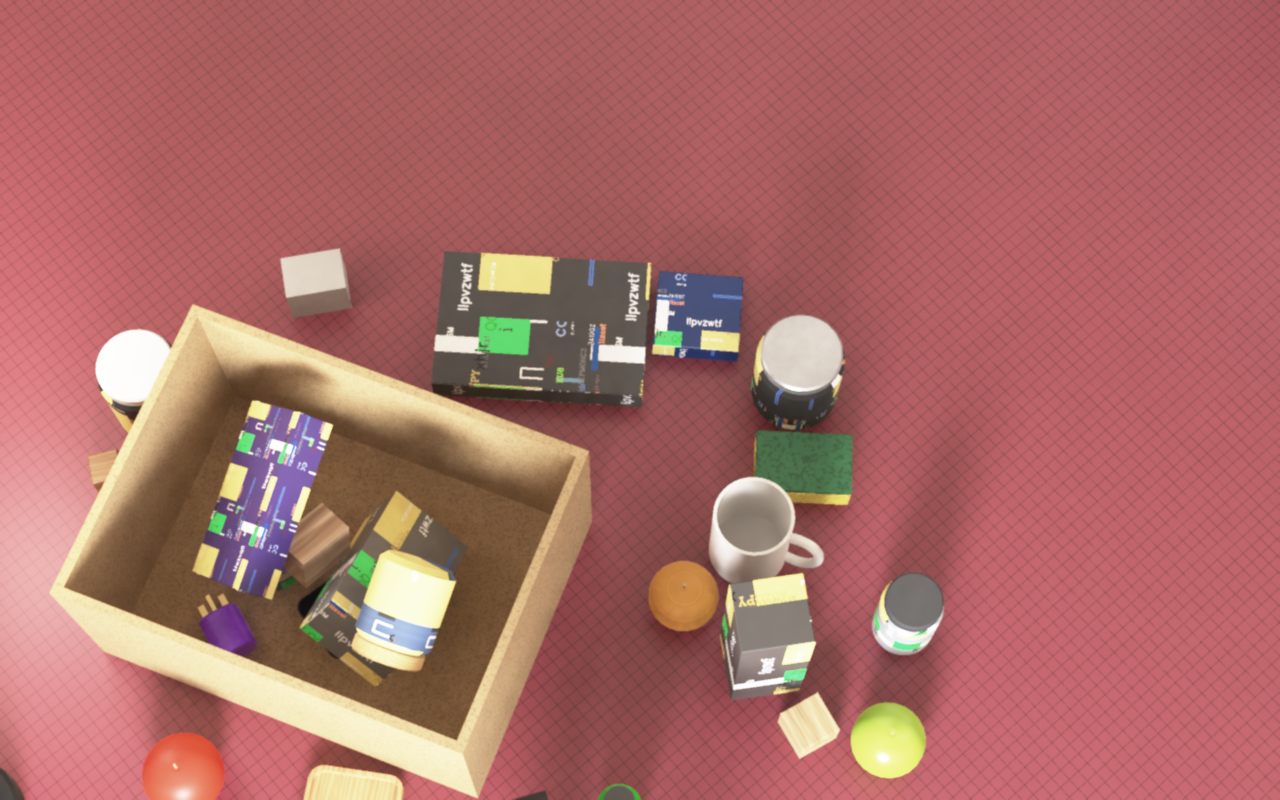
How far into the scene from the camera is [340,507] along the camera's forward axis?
2.215m

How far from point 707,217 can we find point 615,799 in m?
0.649

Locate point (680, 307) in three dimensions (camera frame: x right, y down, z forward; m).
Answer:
(0.042, -0.096, 2.264)

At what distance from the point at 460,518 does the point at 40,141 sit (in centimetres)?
62.8

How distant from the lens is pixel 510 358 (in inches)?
88.15

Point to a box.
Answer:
(766, 636)

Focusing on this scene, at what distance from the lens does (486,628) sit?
2.173 metres

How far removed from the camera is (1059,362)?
2.279 m

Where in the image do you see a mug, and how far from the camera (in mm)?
(756, 528), 2210 mm

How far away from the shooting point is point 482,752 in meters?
2.034

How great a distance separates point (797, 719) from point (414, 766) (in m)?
0.369

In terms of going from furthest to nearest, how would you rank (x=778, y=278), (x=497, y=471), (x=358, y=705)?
(x=778, y=278), (x=497, y=471), (x=358, y=705)

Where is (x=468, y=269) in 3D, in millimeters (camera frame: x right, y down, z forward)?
(-178, -135, 2273)

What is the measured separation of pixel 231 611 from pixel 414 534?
0.201 metres

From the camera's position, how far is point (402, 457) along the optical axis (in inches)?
87.77

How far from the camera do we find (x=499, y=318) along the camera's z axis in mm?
2254

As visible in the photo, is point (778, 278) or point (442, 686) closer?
point (442, 686)

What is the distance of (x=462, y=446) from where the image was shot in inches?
83.24

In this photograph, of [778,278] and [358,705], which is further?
[778,278]
